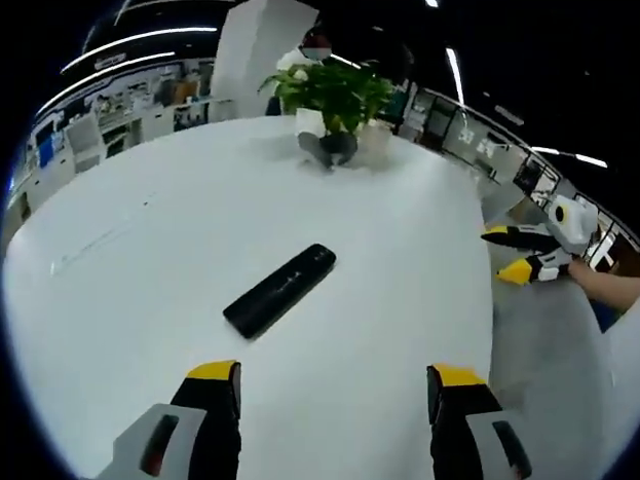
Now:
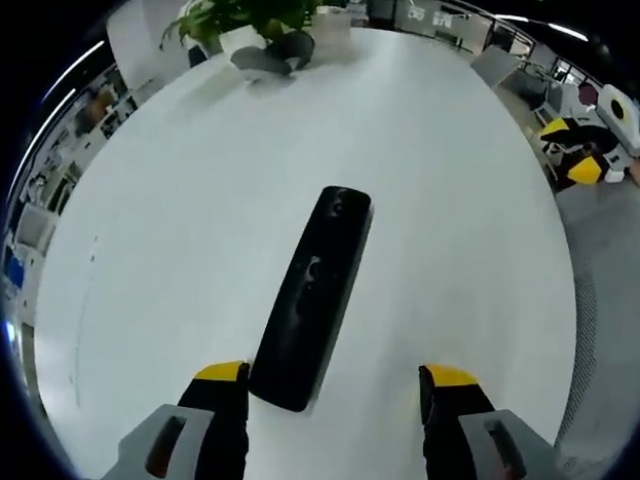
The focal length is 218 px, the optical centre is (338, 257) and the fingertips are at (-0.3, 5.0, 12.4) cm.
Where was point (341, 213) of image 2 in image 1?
[319, 259]
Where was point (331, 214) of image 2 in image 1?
[314, 257]
